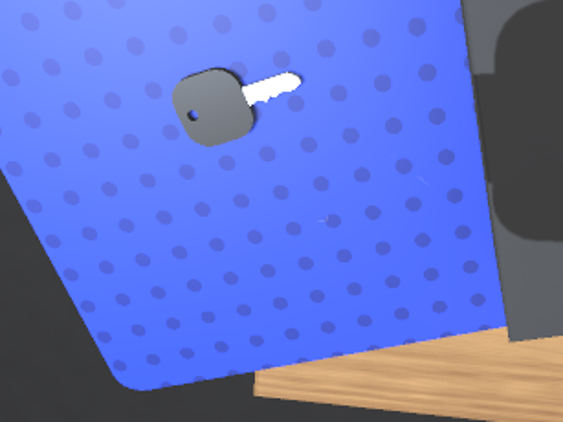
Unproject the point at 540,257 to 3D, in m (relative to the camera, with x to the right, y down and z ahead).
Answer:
(0.076, 0.013, 0.218)

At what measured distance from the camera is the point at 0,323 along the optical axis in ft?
4.555

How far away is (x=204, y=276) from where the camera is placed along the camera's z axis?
317mm

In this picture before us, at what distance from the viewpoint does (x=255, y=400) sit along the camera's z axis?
138.5 cm

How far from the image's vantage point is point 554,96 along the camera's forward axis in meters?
0.197

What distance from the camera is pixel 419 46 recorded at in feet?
0.859

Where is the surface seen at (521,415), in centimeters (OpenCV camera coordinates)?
(10.6, 9.1, 32.6)

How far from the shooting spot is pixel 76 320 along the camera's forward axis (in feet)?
4.464

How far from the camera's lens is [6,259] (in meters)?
1.324

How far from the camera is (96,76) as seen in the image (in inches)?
11.27

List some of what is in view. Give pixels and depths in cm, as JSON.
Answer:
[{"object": "key", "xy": [224, 103], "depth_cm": 27.9}]

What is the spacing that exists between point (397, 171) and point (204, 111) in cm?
7.2
